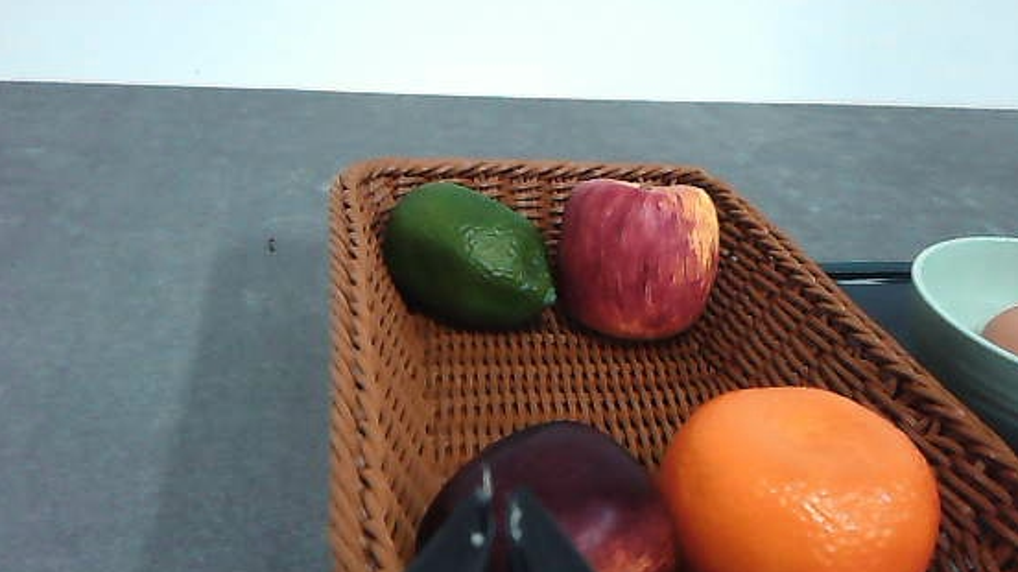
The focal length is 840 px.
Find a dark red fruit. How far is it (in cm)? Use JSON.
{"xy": [567, 502], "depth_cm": 20.7}
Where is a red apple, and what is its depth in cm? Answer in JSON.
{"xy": [637, 253], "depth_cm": 34.3}
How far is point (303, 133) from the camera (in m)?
0.61
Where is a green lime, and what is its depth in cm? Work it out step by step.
Position in the image: (469, 253)
Edges: (387, 220), (554, 303)
Apparent size = √((554 - 387)² + (303 - 220)²) = 186 px
True size ≈ 8.3 cm
Distance = focal length × true size / apparent size = 840 × 8.3 / 186 = 37.5 cm
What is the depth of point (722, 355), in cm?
36.9
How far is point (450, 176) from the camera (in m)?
0.40
